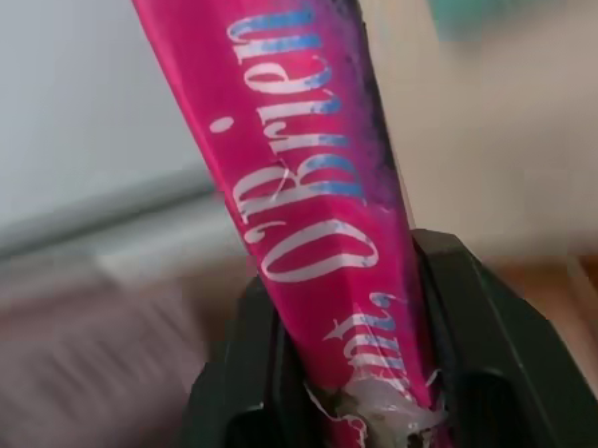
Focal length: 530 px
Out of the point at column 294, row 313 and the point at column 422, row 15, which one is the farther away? The point at column 422, row 15.
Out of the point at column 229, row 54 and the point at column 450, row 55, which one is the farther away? The point at column 450, row 55.
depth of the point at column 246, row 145 ~0.061 metres.
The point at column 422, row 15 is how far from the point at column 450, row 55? ~0.050 metres.
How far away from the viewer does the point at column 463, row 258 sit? ~0.076 metres.
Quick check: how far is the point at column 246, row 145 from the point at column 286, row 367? ~0.029 metres.
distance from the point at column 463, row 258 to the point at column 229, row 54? ~0.043 metres.
